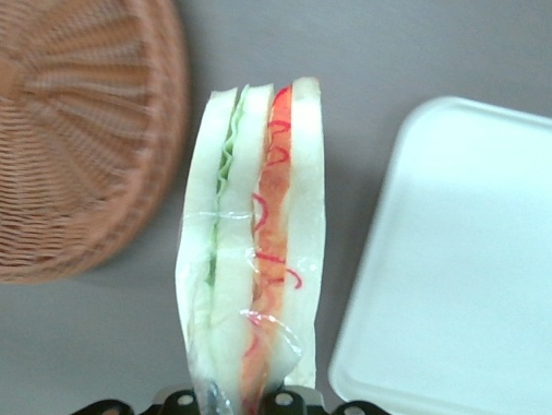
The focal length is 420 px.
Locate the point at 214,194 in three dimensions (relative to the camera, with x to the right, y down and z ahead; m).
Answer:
(-0.020, -0.004, 0.138)

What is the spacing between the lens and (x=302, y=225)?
13.3cm

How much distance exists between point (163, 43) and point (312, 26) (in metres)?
0.105

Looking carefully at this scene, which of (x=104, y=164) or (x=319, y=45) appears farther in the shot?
(x=104, y=164)

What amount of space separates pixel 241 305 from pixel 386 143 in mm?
223

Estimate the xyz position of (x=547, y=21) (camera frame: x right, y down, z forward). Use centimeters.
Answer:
(17.7, -12.2, 28.1)

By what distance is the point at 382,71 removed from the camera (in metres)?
0.300

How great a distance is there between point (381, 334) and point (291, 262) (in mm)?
255

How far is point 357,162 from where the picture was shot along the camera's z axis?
0.318 metres

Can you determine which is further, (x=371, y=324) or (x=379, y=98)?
(x=371, y=324)

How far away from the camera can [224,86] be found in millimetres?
313

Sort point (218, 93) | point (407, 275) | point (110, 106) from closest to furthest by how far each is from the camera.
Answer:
point (218, 93) < point (110, 106) < point (407, 275)

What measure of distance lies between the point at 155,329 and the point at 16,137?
0.193 meters

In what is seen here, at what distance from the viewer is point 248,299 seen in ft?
0.406

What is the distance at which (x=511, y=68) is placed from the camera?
29.0 centimetres

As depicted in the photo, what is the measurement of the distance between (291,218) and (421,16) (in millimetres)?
223

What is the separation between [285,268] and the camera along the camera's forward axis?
128 millimetres

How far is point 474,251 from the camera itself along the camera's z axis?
0.325 m

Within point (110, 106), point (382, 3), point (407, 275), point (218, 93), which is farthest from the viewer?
point (407, 275)

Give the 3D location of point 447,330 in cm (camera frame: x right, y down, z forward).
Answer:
(14.3, 10.2, 34.5)

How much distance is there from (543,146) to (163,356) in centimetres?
35.5

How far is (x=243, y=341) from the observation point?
120mm
